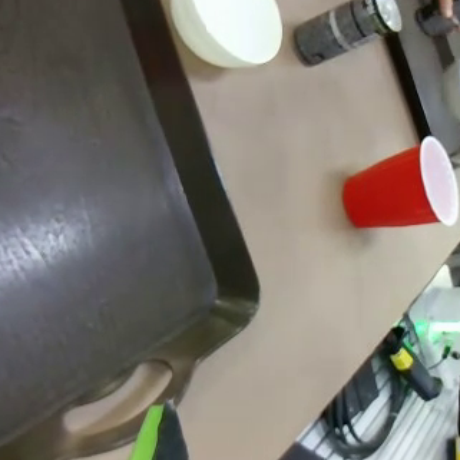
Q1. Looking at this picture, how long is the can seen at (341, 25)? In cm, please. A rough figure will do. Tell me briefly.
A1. Around 12 cm long.

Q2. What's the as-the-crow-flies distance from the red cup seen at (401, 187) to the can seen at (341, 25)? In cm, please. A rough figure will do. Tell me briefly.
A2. Roughly 18 cm.

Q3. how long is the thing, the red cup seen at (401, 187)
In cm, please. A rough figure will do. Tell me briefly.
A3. It comes to about 13 cm.

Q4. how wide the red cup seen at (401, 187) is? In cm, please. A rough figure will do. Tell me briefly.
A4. The red cup seen at (401, 187): about 8 cm.

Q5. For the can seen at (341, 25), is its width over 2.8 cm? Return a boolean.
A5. true

